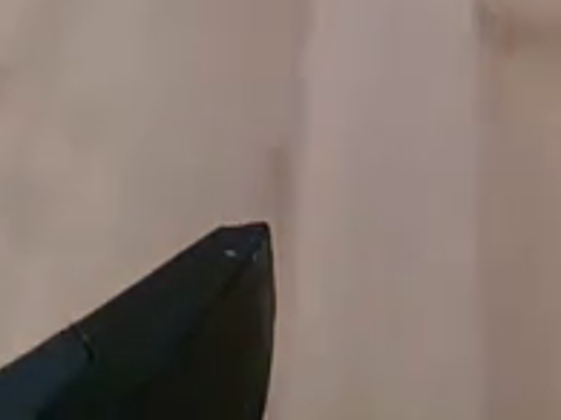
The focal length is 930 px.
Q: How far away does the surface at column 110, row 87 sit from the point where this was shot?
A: 0.248 m
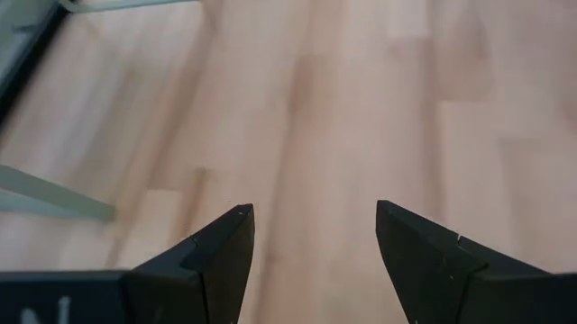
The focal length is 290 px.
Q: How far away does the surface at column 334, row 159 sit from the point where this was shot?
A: 0.260 m
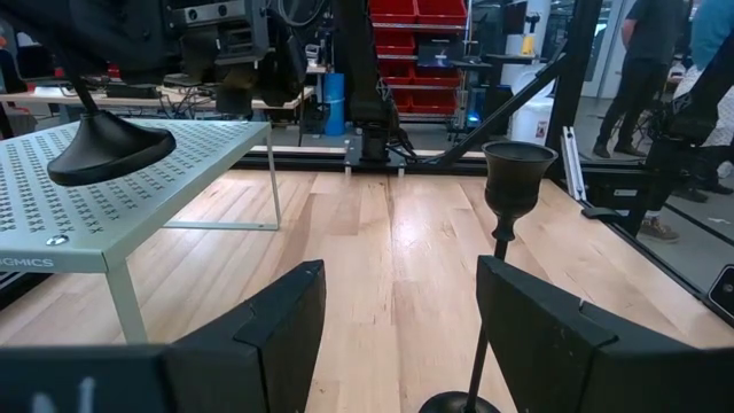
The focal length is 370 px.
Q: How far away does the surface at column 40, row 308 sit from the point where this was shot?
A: 0.361 m
